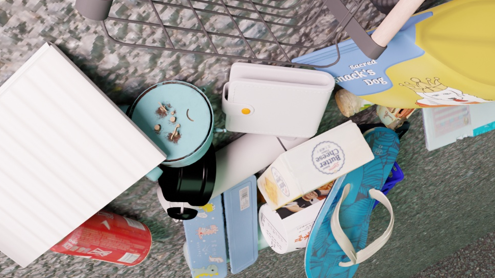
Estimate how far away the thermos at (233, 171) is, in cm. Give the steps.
Opposite edges: (170, 216), (289, 137)
Real span parallel to the image plane ≈ 19.4 cm
Span in the image = sqrt((289 - 170)^2 + (216 - 137)^2) = 143 px
Focal length ≈ 470 px
Distance = focal length * real span / span in the image = 470 * 19.4 / 143 = 63.8 cm
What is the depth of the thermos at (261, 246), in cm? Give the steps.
Opposite edges: (184, 256), (263, 235)
Real span parallel to the image plane ≈ 14.9 cm
Span in the image = sqrt((263 - 184)^2 + (256 - 235)^2) = 82 px
Distance = focal length * real span / span in the image = 470 * 14.9 / 82 = 85.4 cm
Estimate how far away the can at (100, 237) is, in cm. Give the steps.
Opposite edges: (63, 238), (148, 254)
Real span parallel to the image plane ≈ 11.6 cm
Span in the image = sqrt((148 - 63)^2 + (254 - 238)^2) = 86 px
Distance = focal length * real span / span in the image = 470 * 11.6 / 86 = 63.4 cm
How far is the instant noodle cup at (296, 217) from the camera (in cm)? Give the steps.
Opposite edges: (258, 211), (331, 187)
Real span parallel to the image plane ≈ 13.1 cm
Span in the image = sqrt((331 - 258)^2 + (211 - 187)^2) = 77 px
Distance = focal length * real span / span in the image = 470 * 13.1 / 77 = 80.0 cm
